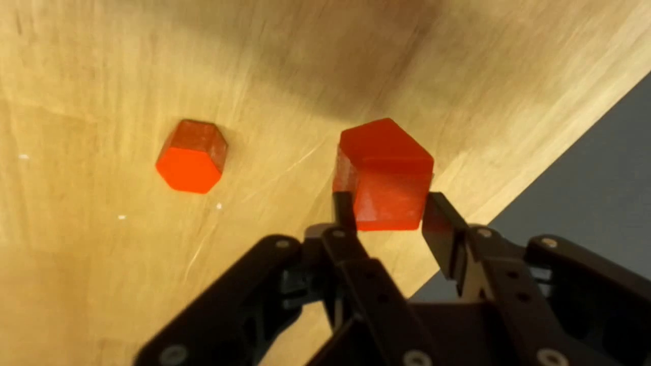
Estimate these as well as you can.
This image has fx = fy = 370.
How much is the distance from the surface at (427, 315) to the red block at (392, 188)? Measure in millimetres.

approx 74 millimetres

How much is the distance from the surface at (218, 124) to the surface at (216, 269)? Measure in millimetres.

approx 160 millimetres

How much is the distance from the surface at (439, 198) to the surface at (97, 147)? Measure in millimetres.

approx 221 millimetres

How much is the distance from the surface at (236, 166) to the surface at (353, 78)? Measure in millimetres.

approx 103 millimetres

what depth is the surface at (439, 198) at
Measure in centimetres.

I'd say 15.7 centimetres.

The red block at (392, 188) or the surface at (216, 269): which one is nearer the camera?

It looks like the red block at (392, 188) is nearer.

